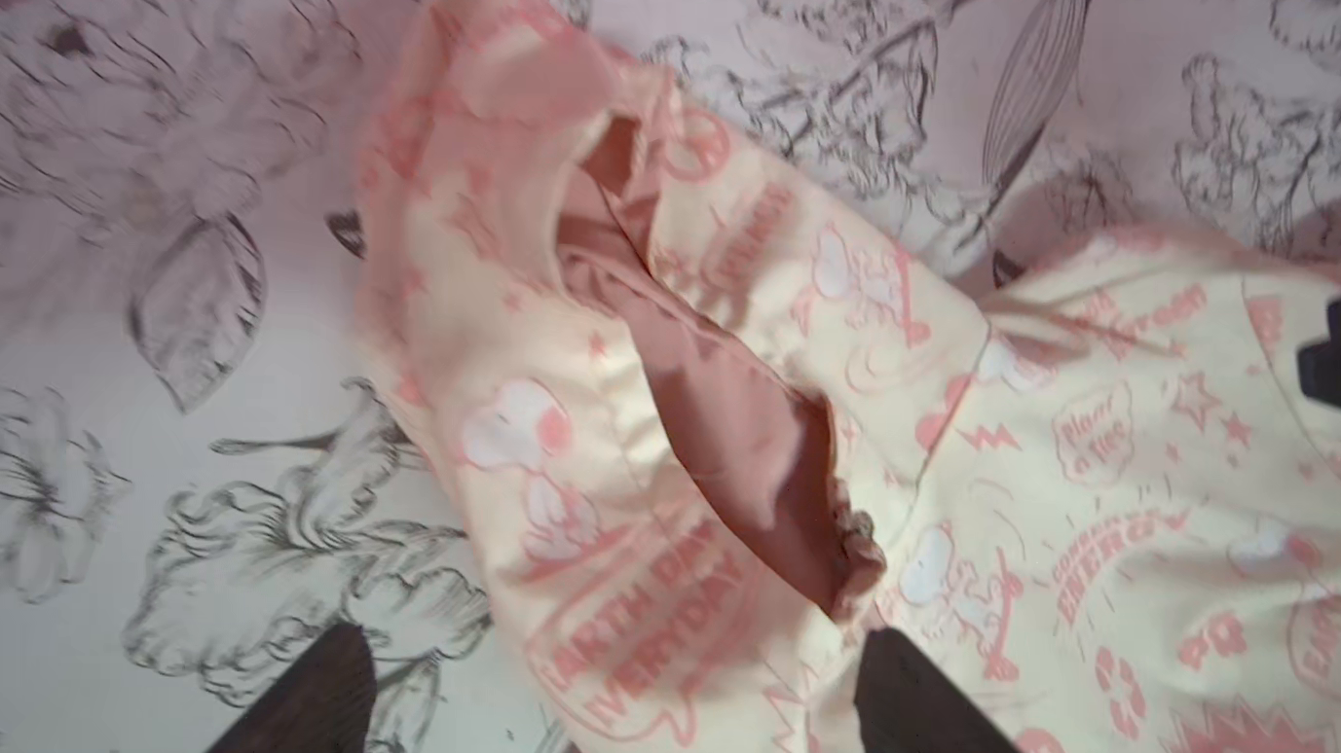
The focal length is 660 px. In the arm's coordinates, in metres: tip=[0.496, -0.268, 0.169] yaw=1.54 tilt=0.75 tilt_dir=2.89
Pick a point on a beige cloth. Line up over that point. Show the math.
Beige cloth: pixel (758, 448)
Spot straight below the gripper: (558, 581)
Error right in the image ≈ 0.070 m
Error up in the image ≈ 0.033 m
Image right, in the arm's axes = (cos(yaw), sin(yaw)) = (cos(1.54), sin(1.54)) = (0.031, 1.000)
Image up, in the arm's axes = (-sin(yaw), cos(yaw)) = (-1.000, 0.031)
Move = error right × image right + error up × image up = 0.070 × (0.031, 1.000) + 0.033 × (-1.000, 0.031) = (-0.031, 0.071) m
New position = tip + move = (0.496, -0.268) + (-0.031, 0.071) = (0.465, -0.197) m
Distance to move = √((-0.031)² + 0.071²) = 0.077 m
Already lined up (within 0.02 m)? 0.077 ≥ 0.02, so no
